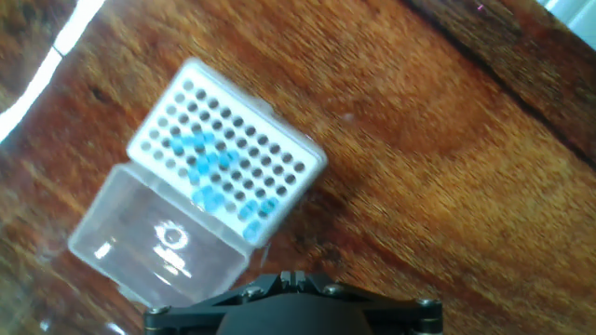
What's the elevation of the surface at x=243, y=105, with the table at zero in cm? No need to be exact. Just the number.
5
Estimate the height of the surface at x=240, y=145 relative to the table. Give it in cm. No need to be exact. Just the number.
6
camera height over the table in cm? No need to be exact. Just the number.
34
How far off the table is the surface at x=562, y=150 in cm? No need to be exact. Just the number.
0
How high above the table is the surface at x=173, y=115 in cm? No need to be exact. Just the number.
6
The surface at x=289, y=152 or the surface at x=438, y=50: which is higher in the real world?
surface at x=289, y=152
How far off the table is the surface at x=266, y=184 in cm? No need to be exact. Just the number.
5
